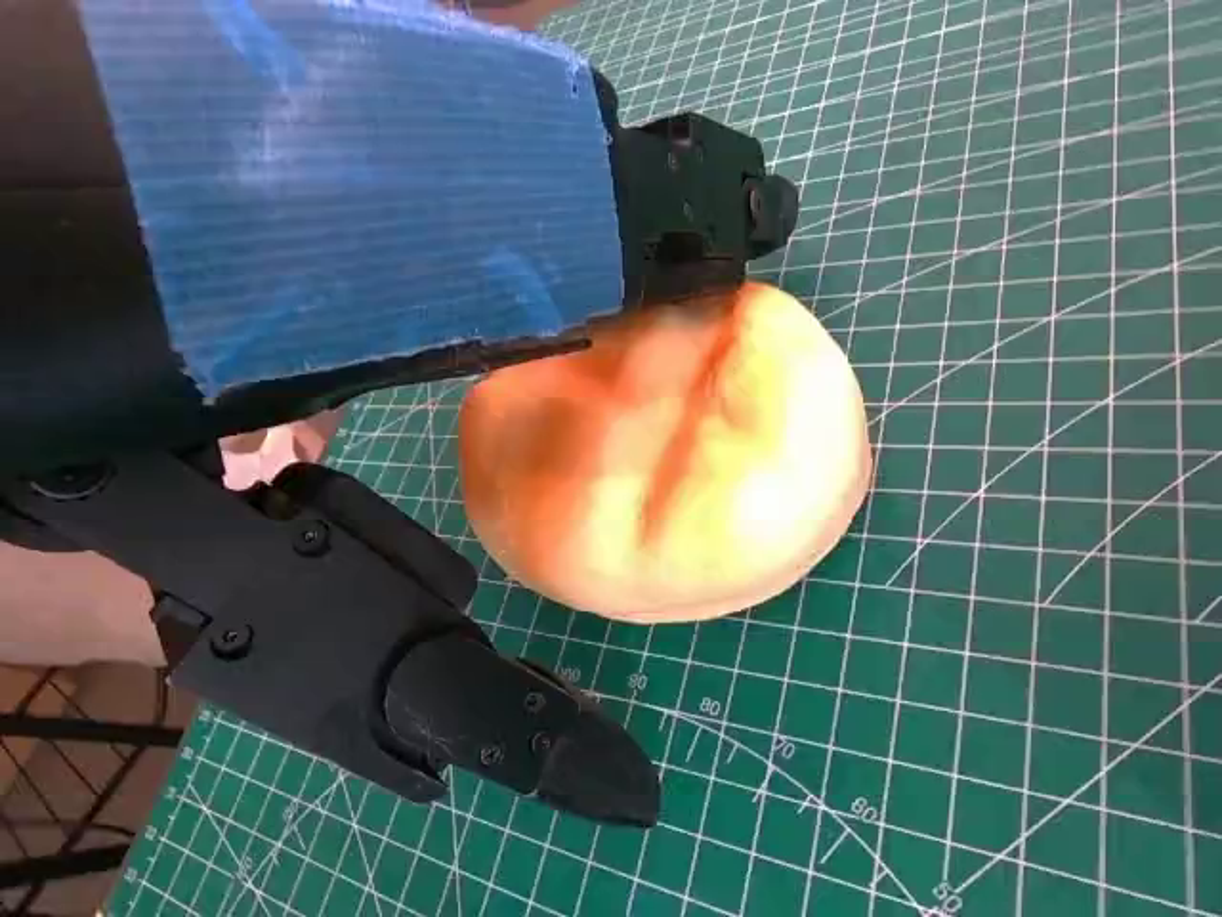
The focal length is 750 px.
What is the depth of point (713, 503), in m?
0.117
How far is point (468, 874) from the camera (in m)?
0.145
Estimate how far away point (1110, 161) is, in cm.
15.7
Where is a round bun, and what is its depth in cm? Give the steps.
Location: (663, 472)
Endpoints: (470, 517), (864, 415)
Span in the image = sqrt((864 - 470)^2 + (517 - 415)^2) = 407 px
Physical span: about 7.2 cm
Depth = focal length * physical span / span in the image = 750 * 7.2 / 407 = 13.3 cm
